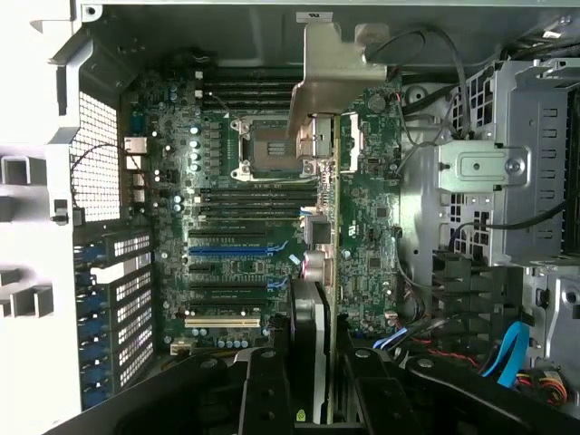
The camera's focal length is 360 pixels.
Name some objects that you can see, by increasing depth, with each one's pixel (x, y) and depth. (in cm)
1. black cable: [421, 30], 30.8 cm
2. blue flat cable: [517, 336], 31.7 cm
3. black cable: [439, 322], 31.8 cm
4. black cable: [529, 39], 32.5 cm
5. black cable: [533, 52], 33.0 cm
6. black cable: [490, 355], 33.4 cm
7. black cable: [571, 198], 33.6 cm
8. green motherboard: [232, 198], 40.7 cm
9. black cable: [445, 78], 41.6 cm
10. black cable: [430, 99], 41.8 cm

